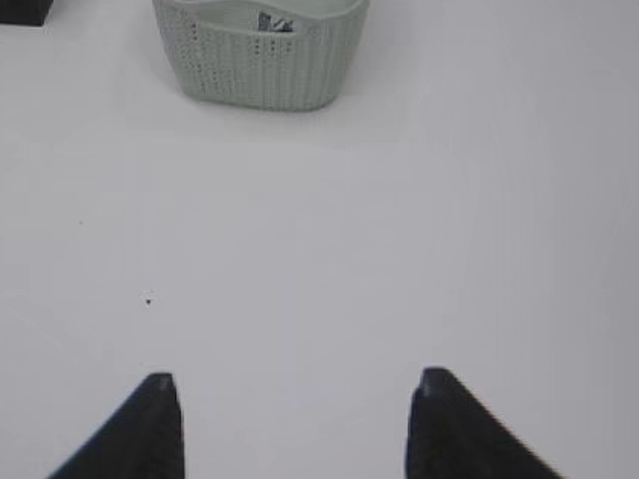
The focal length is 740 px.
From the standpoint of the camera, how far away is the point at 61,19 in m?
0.614

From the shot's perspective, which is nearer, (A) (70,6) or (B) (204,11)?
(B) (204,11)

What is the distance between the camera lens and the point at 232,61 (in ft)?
1.683

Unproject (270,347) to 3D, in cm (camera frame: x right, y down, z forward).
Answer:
(-2.8, 6.2, 42.5)

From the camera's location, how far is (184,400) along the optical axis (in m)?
0.399

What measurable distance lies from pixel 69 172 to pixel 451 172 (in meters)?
0.263

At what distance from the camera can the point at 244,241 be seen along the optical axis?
47.4cm

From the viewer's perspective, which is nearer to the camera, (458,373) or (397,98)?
(458,373)

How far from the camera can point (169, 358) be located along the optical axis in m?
0.415

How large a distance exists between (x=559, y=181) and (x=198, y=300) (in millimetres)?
266

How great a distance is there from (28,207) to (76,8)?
0.751 ft

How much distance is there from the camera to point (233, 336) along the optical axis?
0.427 m

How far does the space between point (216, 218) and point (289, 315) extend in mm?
89

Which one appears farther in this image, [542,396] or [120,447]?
[542,396]

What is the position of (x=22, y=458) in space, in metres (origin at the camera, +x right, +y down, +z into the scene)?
(-0.149, 0.110, 0.373)

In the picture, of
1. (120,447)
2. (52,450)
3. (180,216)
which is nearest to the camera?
(120,447)

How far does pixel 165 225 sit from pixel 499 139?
0.253 metres

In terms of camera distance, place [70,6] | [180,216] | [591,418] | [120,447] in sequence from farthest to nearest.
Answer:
[70,6] > [180,216] > [591,418] > [120,447]

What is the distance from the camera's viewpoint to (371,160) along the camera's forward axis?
20.90 inches

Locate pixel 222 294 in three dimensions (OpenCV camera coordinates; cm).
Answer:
(-5.8, 3.3, 44.6)

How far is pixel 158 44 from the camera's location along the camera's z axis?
59.9 centimetres

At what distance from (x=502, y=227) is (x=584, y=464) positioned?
16.3cm

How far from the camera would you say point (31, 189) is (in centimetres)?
48.9
